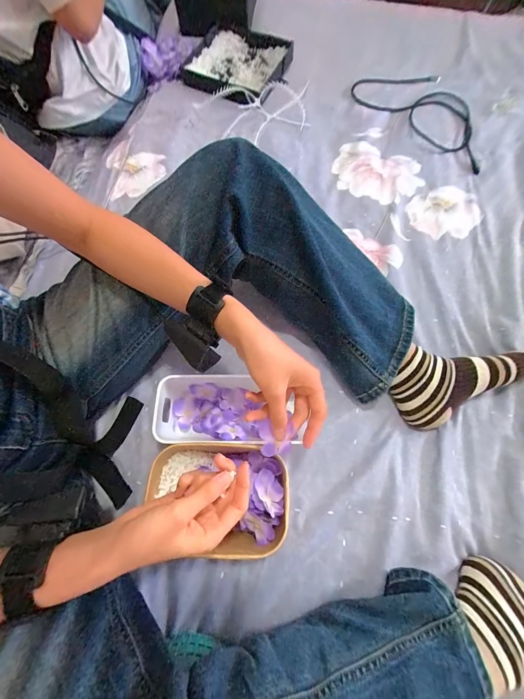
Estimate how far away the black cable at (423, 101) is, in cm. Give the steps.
Endpoints: (350, 89), (480, 167)
Physical span ~ 32.2 cm
Span in the image = sqrt((480 - 350)**2 + (167 - 89)**2) = 152 px
Focal length ~ 290 px
Depth = focal length * physical span / span in the image = 290 * 32.2 / 152 = 61.4 cm
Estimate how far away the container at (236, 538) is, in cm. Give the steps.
Endpoints: (144, 501), (289, 501)
Physical span ~ 18.5 cm
Span in the image = 289 - 144 = 145 px
Depth = focal length * physical span / span in the image = 290 * 18.5 / 145 = 37.0 cm
